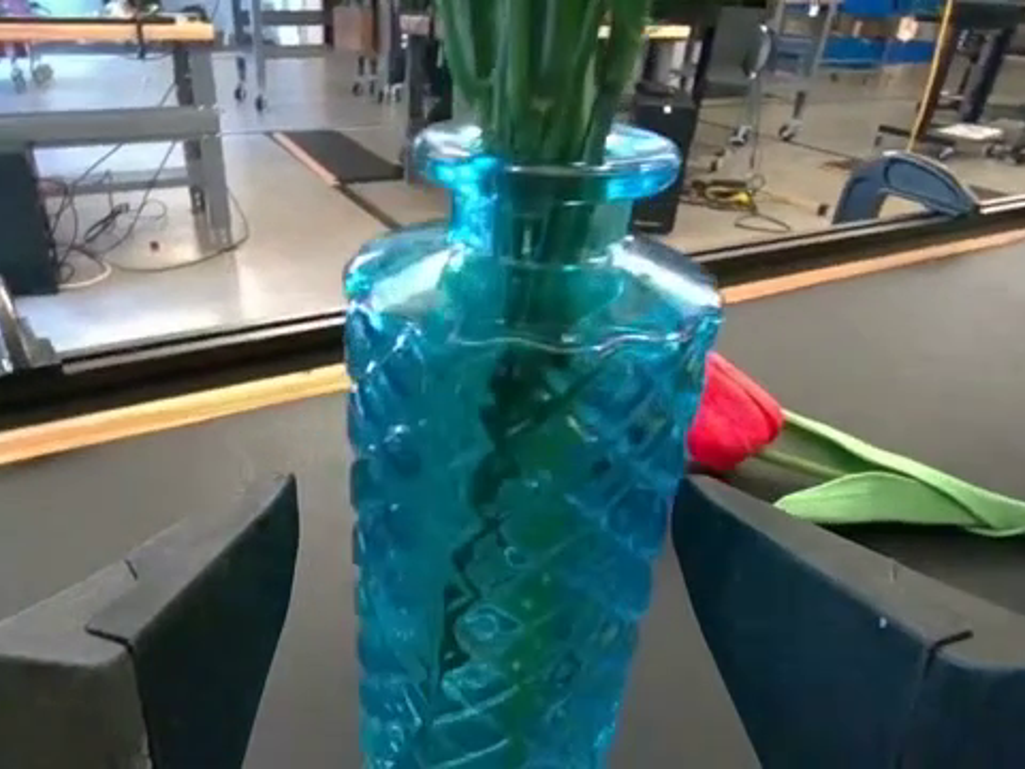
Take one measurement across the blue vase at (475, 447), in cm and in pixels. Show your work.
True size ≈ 4.9 cm
Edges: (355, 447), (684, 447)
Size in pixels = 684 - 355 = 329 px
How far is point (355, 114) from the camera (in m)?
5.006
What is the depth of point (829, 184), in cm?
407.9
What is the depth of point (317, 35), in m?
5.178
